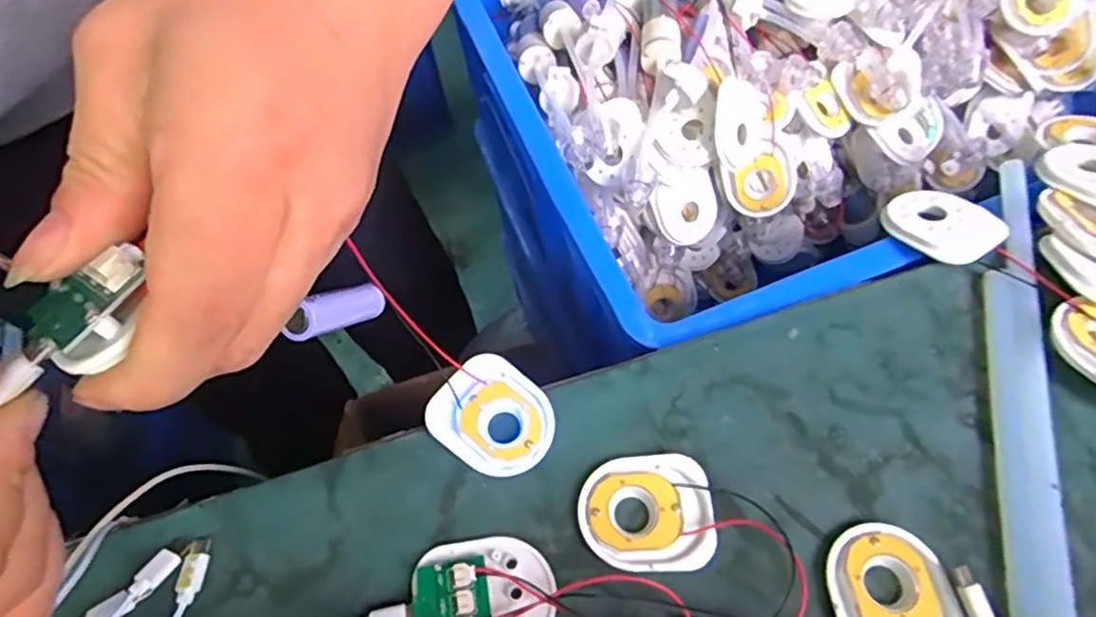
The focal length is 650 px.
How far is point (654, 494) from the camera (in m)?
0.281
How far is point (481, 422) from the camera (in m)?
0.298
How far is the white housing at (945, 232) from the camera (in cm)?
35.6
